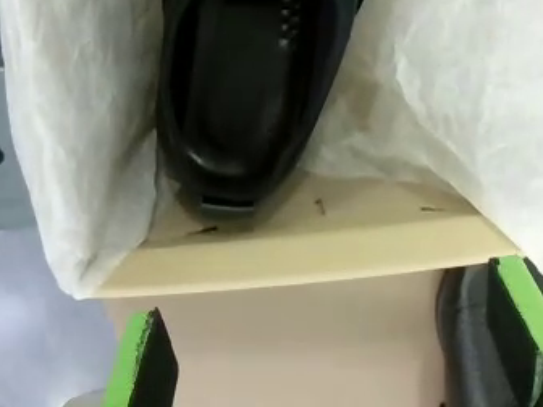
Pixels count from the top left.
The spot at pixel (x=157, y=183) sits 27 centimetres from the camera.
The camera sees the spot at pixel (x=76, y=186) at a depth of 21 centimetres.
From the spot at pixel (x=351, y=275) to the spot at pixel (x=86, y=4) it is 15 centimetres.
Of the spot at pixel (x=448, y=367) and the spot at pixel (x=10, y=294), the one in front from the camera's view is the spot at pixel (x=448, y=367).
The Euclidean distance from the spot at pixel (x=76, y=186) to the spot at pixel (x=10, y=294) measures 137 centimetres.
